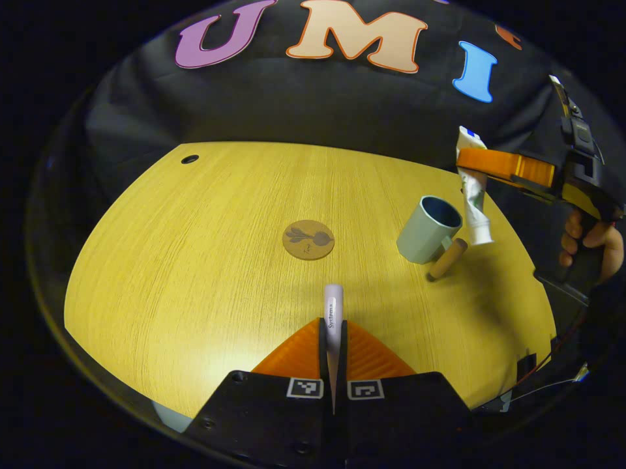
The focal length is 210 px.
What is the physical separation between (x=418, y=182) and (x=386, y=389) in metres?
0.587

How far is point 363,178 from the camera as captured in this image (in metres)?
0.489

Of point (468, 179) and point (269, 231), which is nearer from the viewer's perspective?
point (468, 179)

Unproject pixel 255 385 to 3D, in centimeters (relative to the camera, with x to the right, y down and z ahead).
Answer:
(-2.6, 7.0, 6.2)

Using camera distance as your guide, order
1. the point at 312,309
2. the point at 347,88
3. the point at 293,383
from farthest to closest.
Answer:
1. the point at 347,88
2. the point at 312,309
3. the point at 293,383

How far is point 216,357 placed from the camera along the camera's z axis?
19.6 centimetres

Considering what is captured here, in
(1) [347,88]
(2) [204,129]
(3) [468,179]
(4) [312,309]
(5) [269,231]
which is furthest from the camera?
(2) [204,129]

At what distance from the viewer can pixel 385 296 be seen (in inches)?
10.65

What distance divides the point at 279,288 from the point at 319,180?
0.302 meters

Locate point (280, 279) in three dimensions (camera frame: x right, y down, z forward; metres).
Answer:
(-0.047, 0.073, 0.291)

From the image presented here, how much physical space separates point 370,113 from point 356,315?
59.6 cm

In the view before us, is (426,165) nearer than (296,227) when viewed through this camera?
No

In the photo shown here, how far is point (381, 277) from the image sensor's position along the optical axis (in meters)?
0.295

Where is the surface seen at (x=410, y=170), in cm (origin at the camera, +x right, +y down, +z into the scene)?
(29.6, -22.9, 56.5)

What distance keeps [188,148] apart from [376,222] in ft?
2.153

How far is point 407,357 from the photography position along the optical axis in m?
0.203

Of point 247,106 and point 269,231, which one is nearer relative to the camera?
point 269,231

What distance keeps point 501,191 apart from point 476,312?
29.77 inches

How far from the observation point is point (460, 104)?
0.401 m

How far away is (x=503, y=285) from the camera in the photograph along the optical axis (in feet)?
0.925

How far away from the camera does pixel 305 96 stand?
1.524 ft

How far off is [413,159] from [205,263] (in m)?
0.710

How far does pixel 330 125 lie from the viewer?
55.0cm
